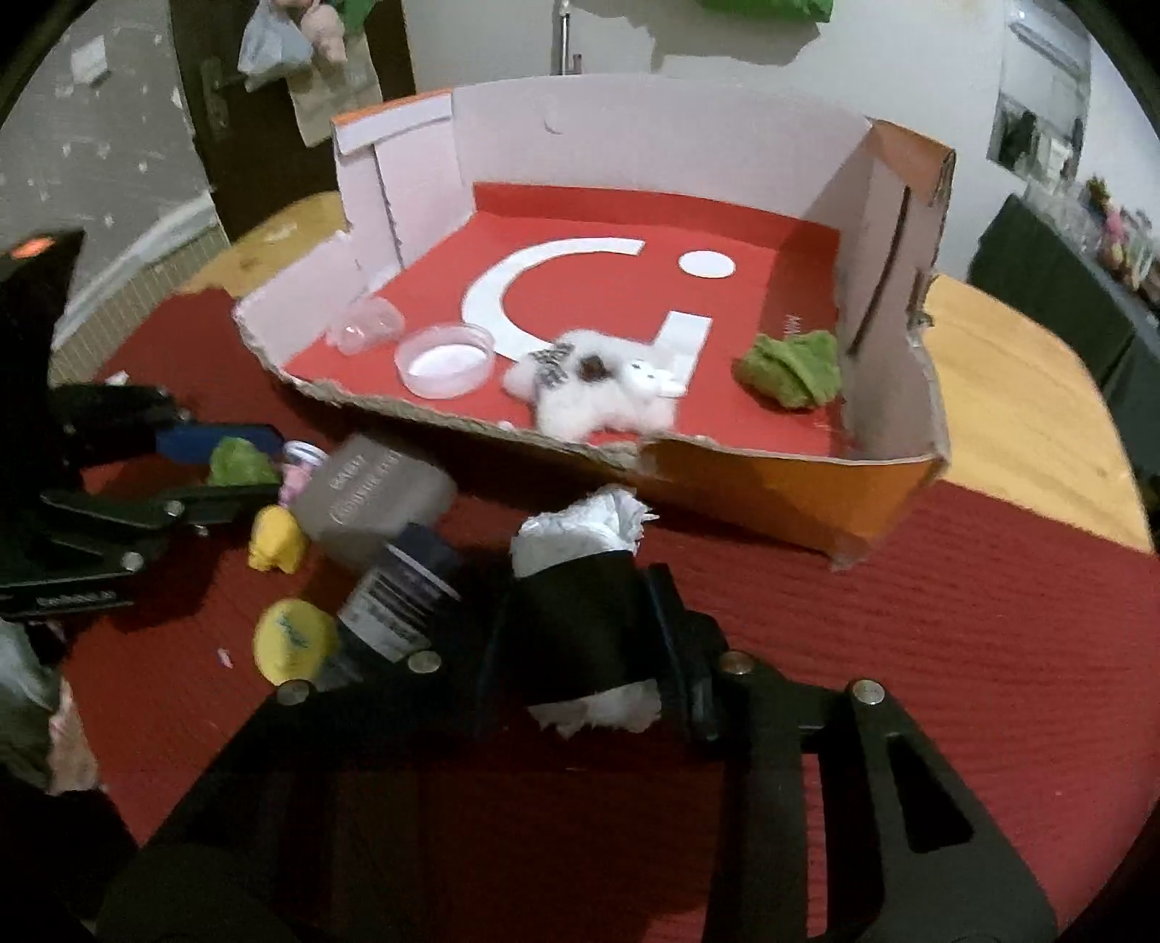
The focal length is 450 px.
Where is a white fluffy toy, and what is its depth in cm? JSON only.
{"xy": [594, 381], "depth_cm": 14.6}
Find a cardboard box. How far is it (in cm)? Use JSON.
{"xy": [827, 204], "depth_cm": 19.5}
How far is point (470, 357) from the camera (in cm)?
17.8
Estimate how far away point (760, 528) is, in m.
0.122
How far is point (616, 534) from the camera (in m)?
0.112
